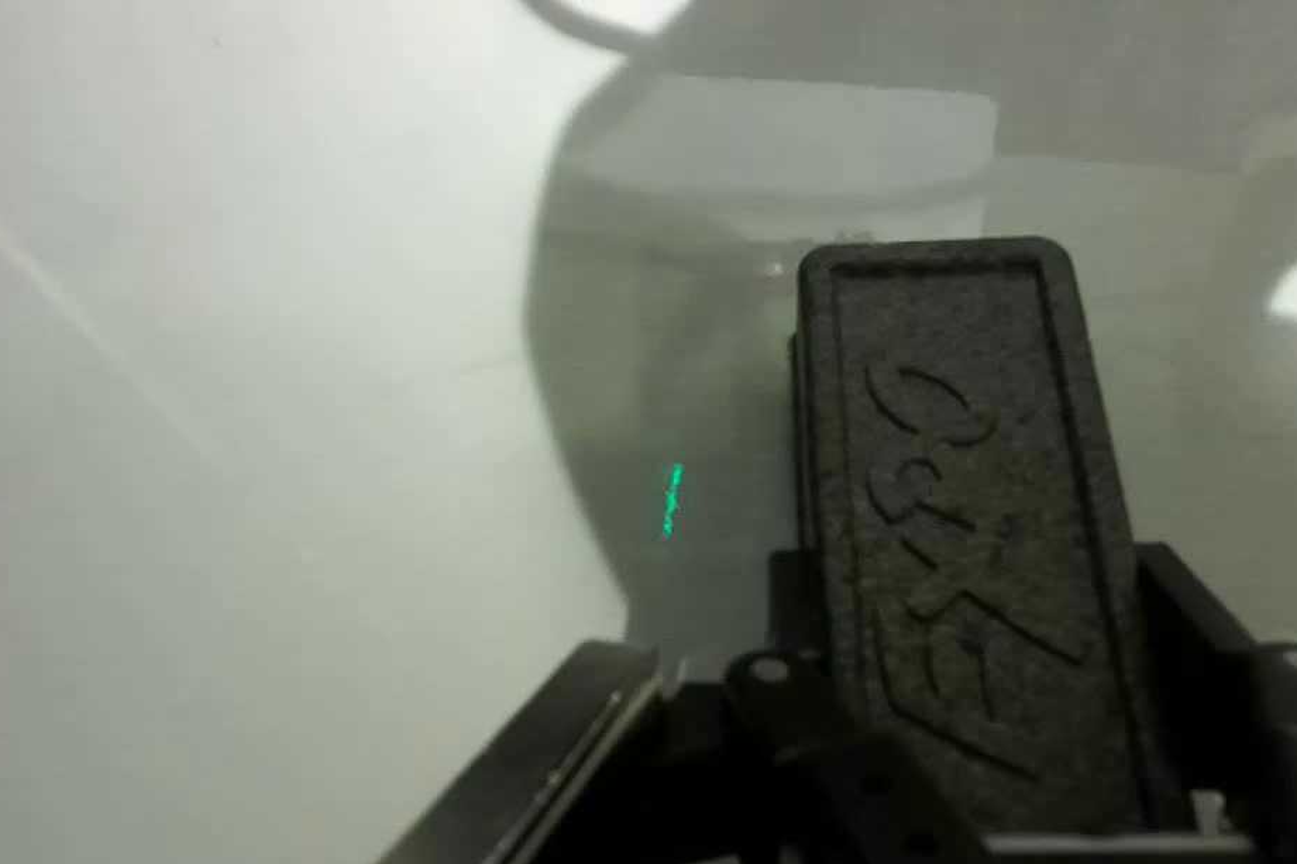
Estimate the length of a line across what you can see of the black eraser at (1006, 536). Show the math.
True size: about 4.8 cm
Edge pixels: (819, 575), (1125, 512)
Size in the image = sqrt((1125 - 819)^2 + (575 - 512)^2) = 312 px
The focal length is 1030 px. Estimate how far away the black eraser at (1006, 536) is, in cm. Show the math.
Depth = focal length * true size / size in the image = 1030 * 4.8 / 312 = 15.8 cm
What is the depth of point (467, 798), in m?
0.098
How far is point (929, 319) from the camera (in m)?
0.176
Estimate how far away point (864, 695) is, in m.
0.144
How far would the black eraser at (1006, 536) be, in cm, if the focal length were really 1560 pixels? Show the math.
Depth = focal length * true size / size in the image = 1560 * 4.8 / 312 = 24.0 cm
